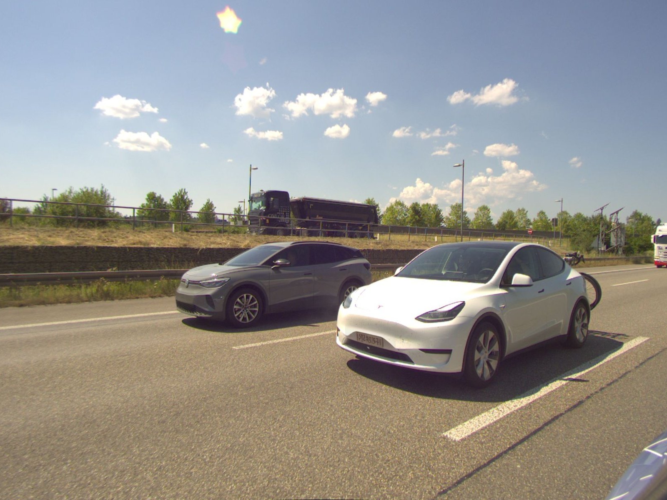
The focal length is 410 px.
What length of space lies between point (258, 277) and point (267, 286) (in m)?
0.48

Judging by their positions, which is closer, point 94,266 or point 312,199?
point 94,266

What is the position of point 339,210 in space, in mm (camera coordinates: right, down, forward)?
(428, -2964, 32403)

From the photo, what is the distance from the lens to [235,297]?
7.54 metres

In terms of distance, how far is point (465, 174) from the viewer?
32.7 metres

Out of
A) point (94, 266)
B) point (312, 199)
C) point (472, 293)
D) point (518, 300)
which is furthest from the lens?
point (312, 199)

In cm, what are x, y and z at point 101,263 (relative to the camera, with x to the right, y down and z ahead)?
(-798, 45, 1408)

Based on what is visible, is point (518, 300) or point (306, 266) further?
point (306, 266)

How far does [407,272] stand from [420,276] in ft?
1.24

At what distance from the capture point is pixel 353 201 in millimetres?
33977

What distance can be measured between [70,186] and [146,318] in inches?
1435

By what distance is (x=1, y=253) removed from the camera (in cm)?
1230

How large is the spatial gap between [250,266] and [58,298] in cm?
599

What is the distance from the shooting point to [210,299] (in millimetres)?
7704

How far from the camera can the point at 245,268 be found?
8.26m

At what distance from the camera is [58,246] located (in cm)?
1323

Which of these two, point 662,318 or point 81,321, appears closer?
point 81,321

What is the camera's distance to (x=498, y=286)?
5.00 metres

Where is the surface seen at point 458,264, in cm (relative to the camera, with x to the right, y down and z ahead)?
(211, 24, 702)

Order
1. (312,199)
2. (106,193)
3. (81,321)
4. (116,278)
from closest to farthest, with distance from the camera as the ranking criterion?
(81,321) → (116,278) → (312,199) → (106,193)

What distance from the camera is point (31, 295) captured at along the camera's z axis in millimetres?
10542

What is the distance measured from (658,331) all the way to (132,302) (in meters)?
11.8

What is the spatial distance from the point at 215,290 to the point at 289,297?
4.78 ft
